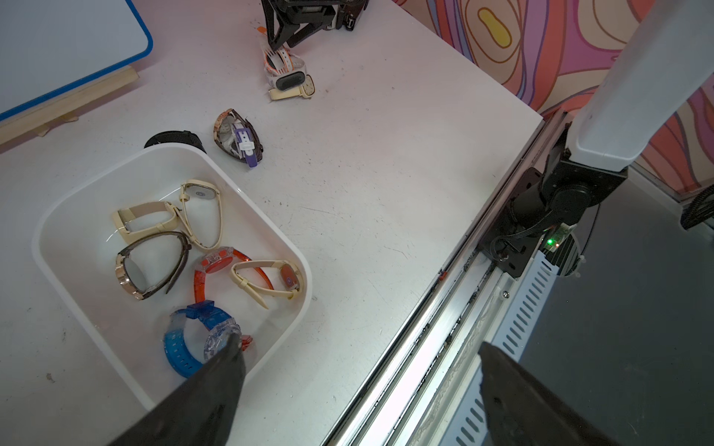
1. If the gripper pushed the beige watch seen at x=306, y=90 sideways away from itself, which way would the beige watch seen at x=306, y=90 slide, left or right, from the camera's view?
left
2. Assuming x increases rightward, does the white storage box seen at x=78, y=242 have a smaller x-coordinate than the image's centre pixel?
yes
